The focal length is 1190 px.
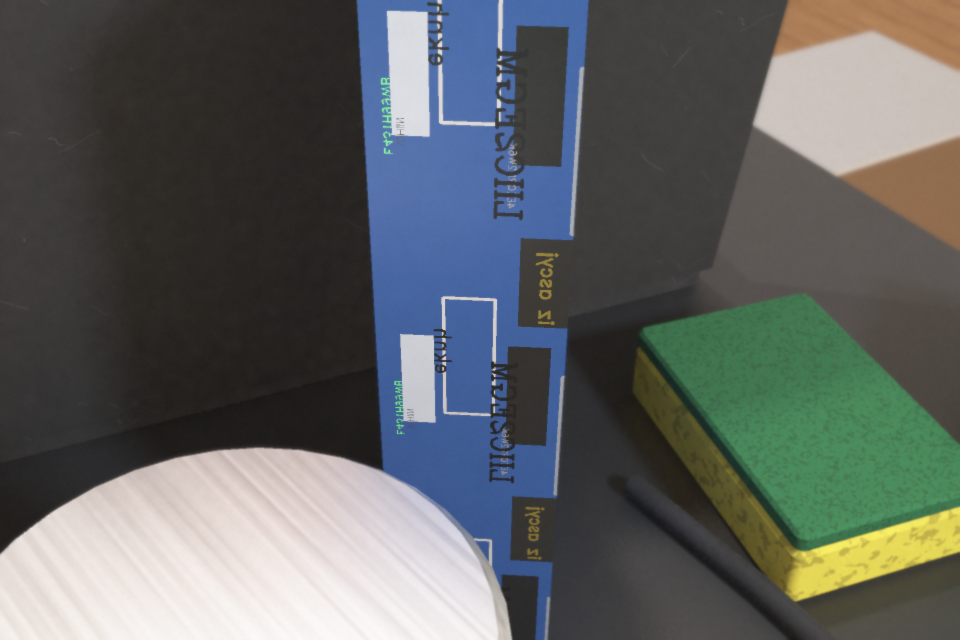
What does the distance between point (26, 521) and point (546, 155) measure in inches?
8.18

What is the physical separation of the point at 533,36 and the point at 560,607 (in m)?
0.170

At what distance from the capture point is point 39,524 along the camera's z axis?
0.584ft

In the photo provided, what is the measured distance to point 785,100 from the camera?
160.2cm

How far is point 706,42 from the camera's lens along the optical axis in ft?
1.123

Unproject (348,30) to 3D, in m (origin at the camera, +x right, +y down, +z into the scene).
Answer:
(-0.032, -0.071, 0.291)

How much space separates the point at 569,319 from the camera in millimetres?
407

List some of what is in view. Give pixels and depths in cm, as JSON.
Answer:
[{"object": "sponge", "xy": [802, 443], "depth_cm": 31.9}]

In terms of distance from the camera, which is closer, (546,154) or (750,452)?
(546,154)

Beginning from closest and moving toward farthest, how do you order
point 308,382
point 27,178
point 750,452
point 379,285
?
point 379,285
point 27,178
point 750,452
point 308,382

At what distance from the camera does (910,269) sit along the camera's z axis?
1.423 feet

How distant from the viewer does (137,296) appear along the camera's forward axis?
0.323 meters

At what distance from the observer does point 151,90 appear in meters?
0.281

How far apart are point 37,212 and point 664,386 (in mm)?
179

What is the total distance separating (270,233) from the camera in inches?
12.84

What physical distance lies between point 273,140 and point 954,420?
22.3 centimetres

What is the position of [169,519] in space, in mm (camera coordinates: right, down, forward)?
(-47, 30, 179)

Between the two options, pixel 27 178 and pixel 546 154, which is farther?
pixel 27 178
